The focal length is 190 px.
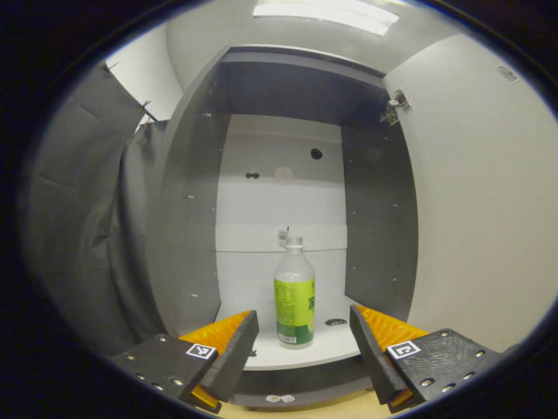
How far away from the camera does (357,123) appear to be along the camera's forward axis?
1.449 feet

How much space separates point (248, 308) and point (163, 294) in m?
0.333

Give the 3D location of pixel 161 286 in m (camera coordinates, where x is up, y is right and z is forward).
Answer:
(-0.088, -0.126, 0.150)

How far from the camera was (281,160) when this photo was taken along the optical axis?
1.697 ft

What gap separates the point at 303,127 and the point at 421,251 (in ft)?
1.700

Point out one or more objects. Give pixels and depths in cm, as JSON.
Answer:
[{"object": "bottle", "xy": [293, 294], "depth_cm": 23.5}]

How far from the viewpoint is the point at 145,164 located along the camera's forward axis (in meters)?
0.533

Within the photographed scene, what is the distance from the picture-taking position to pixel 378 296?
0.324 metres

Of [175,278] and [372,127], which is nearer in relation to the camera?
[175,278]

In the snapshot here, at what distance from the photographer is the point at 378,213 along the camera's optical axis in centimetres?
36.0

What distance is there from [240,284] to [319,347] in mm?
277

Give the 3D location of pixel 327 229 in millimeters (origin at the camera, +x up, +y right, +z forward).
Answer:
(-64, 135, 503)

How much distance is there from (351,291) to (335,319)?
0.139 m

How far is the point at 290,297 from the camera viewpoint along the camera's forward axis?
0.235 metres

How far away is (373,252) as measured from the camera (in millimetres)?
370

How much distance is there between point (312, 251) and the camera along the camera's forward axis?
48.8 centimetres

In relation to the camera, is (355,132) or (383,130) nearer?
(383,130)

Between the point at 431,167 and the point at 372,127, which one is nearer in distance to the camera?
the point at 431,167
